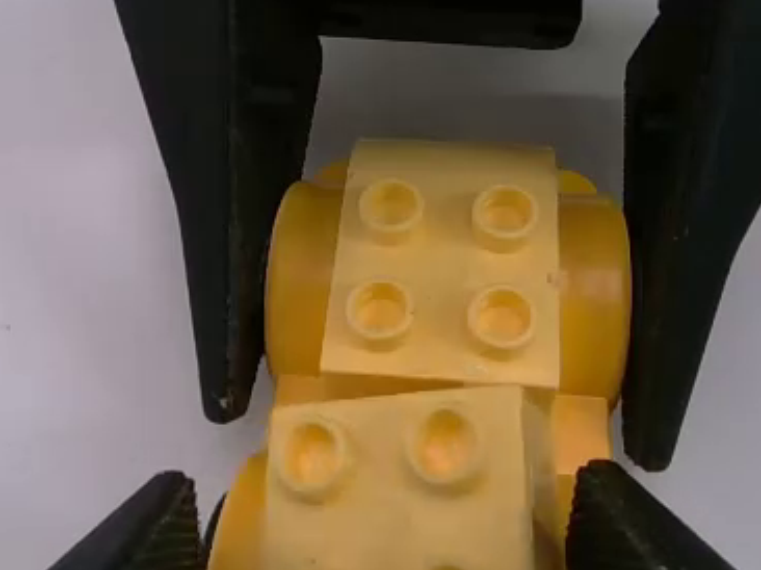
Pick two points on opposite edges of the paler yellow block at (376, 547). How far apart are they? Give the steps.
Real span ≈ 3.5 cm
Opposite edges: (260, 547), (558, 547)
Apparent span = 558 - 260 = 298 px
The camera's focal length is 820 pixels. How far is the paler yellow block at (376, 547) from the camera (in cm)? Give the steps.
Depth = focal length × real span / apparent span = 820 × 3.5 / 298 = 9.6 cm
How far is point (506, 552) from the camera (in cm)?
8.7
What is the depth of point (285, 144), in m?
0.136
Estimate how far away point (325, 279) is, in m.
0.118
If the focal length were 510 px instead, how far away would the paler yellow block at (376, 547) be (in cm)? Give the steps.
Depth = focal length × real span / apparent span = 510 × 3.5 / 298 = 6.0 cm
